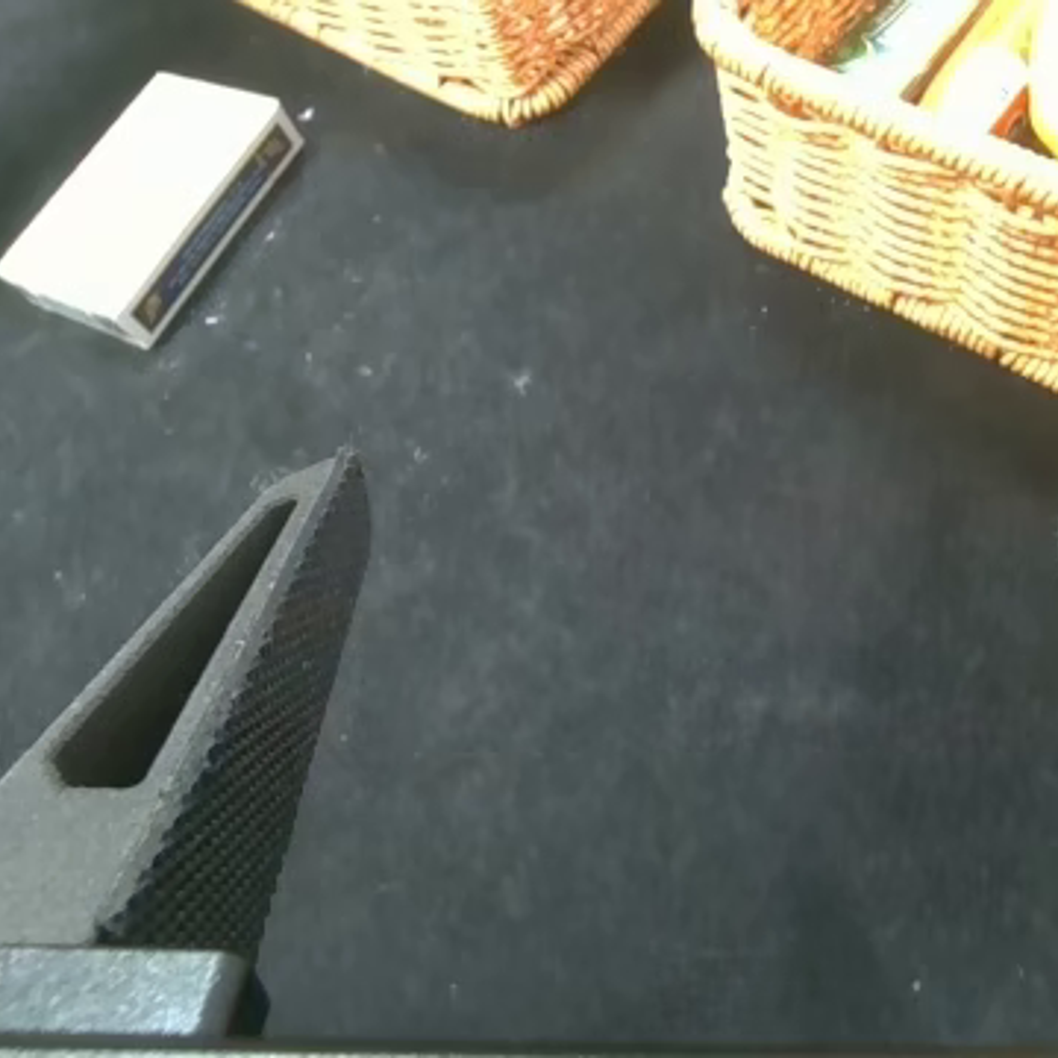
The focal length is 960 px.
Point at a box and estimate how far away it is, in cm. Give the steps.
Pixel: (151, 204)
Opposite edges: (67, 315), (241, 89)
Size in the image = √((241 - 67)² + (315 - 89)²) = 285 px
Physical size ≈ 9.7 cm
Depth = focal length · physical size / size in the image = 960 · 9.7 / 285 = 32.7 cm
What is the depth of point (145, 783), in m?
0.080
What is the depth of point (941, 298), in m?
0.246
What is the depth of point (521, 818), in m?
0.228
